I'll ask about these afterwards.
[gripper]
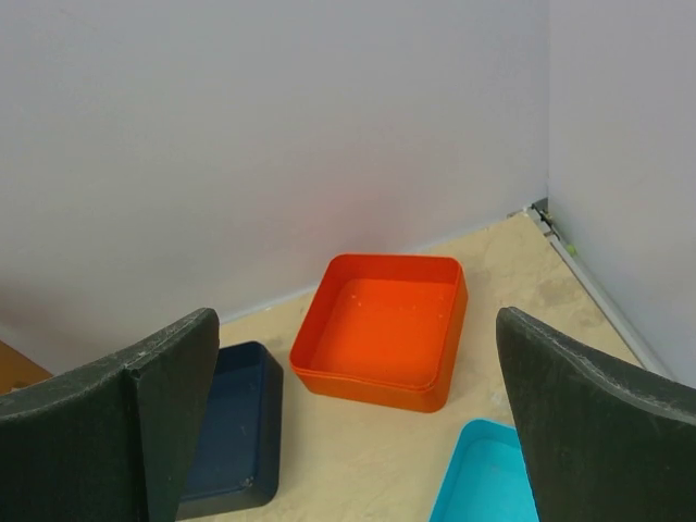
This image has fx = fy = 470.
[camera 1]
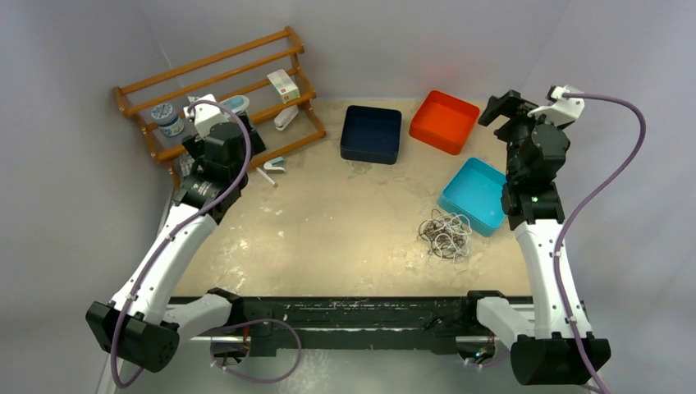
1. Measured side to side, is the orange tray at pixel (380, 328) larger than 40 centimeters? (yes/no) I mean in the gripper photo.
No.
